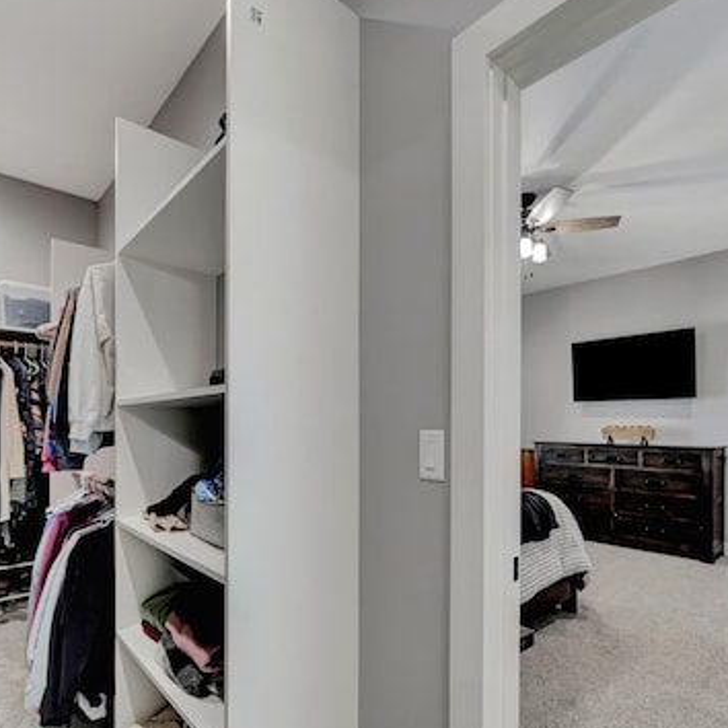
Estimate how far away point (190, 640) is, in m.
1.39
